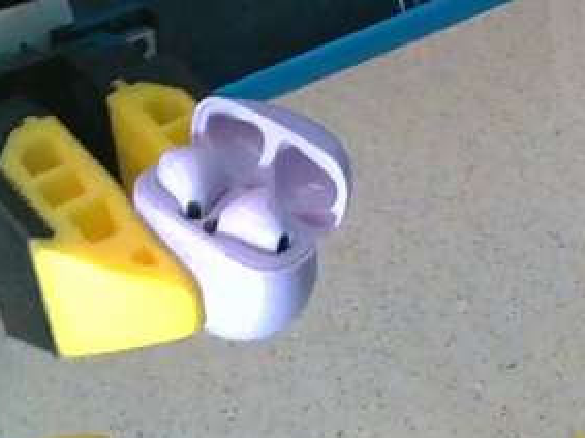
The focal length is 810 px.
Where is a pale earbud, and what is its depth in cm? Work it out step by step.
Location: (189, 170)
Opposite edges: (172, 149), (215, 202)
Size in the image = √((215 - 172)² + (202 - 149)²) = 68 px
Physical size ≈ 1.6 cm
Distance from the camera = focal length · physical size / size in the image = 810 · 1.6 / 68 = 19.1 cm
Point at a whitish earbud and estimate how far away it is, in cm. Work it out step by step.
Location: (253, 217)
Opposite edges: (218, 221), (288, 221)
Size in the image = 288 - 218 = 70 px
Physical size ≈ 1.5 cm
Distance from the camera = focal length · physical size / size in the image = 810 · 1.5 / 70 = 17.4 cm
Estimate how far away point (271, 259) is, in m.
0.170
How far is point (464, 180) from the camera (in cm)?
61.3
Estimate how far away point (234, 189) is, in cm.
18.4
